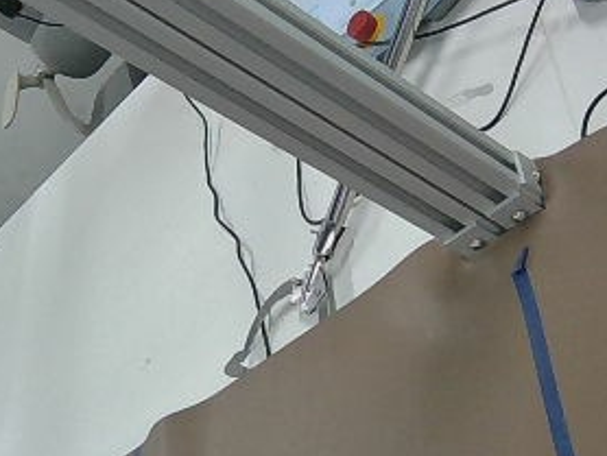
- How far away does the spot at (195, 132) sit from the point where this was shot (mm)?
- Around 1247 mm.
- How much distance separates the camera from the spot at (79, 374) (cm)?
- Somewhere near 122.7 cm.
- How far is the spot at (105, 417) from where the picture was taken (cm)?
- 113.0 cm or so.
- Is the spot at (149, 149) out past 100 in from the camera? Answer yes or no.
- no
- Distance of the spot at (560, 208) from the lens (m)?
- 0.578 m or so.
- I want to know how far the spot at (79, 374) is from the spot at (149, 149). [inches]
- Close to 12.1 in.
